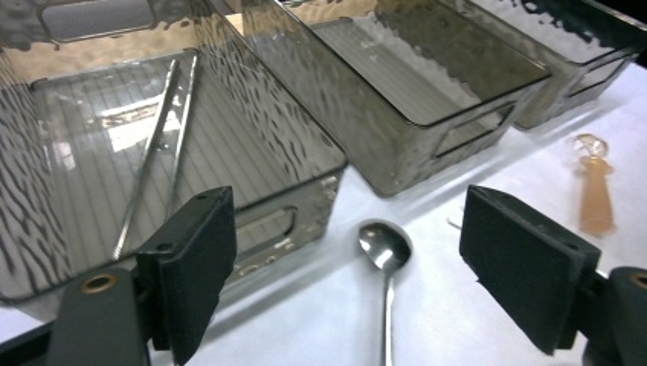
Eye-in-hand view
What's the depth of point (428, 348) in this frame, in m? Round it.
0.19 m
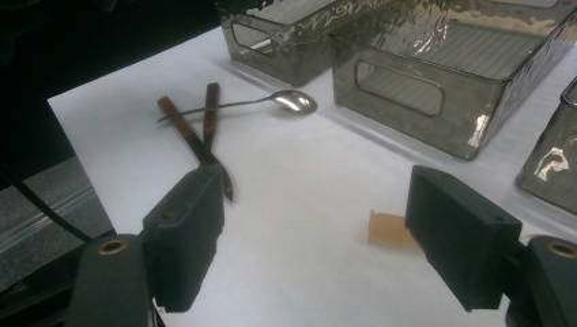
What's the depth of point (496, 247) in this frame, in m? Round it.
0.07 m
